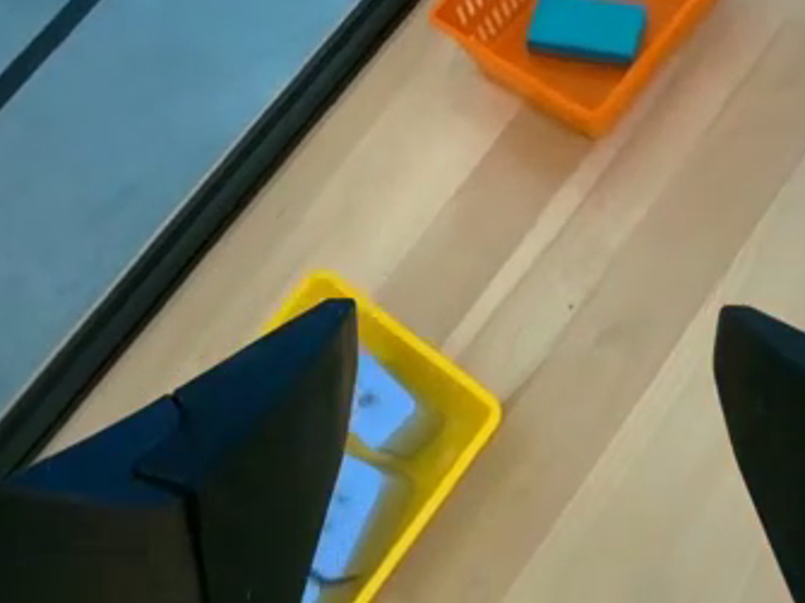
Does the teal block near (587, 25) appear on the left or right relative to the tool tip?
To bring the tool in line with the teal block near (587, 25), nudge it right.
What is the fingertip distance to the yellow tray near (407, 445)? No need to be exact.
The yellow tray near (407, 445) sits 266 millimeters from the gripper's fingertips.
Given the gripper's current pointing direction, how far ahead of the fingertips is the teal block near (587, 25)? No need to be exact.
Only counting the approach direction, the teal block near (587, 25) is forward of the fingertip plane by 340 millimeters.
